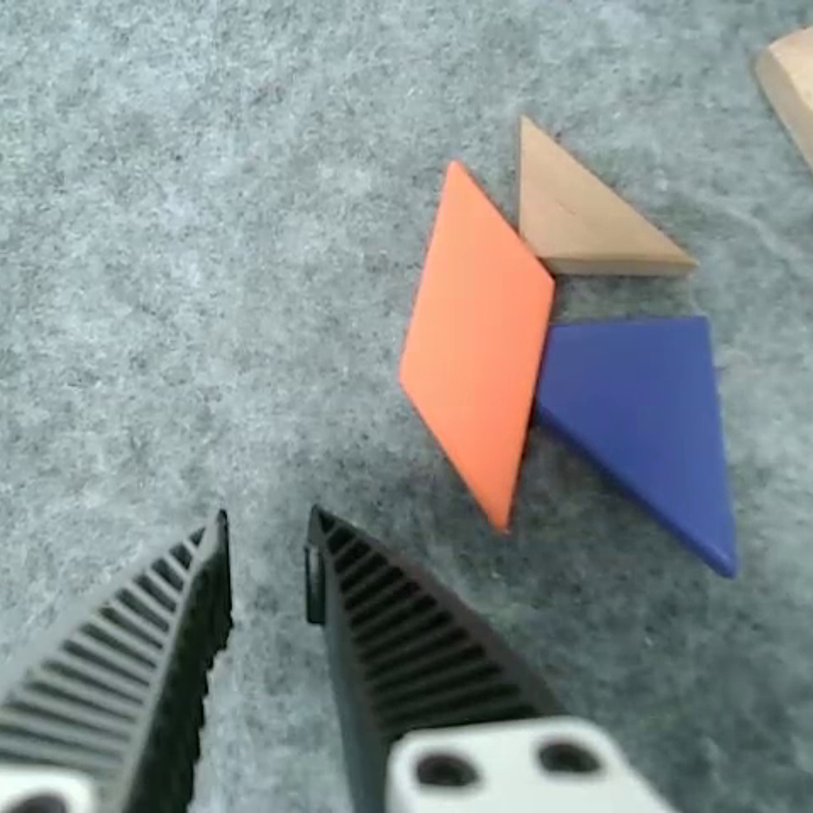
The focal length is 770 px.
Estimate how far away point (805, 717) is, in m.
0.133
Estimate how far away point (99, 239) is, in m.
0.178
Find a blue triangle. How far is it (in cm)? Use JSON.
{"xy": [651, 425], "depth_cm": 14.0}
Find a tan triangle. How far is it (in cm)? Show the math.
Position in the image: (581, 219)
Endpoints: (545, 263), (609, 189)
Size in pixels = √((609 - 545)² + (263 - 189)²) = 98 px
True size ≈ 1.9 cm
Distance from the camera = focal length · true size / size in pixels = 770 · 1.9 / 98 = 14.9 cm
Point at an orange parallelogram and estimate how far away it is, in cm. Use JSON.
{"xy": [480, 339], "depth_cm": 15.0}
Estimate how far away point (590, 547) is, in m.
0.145
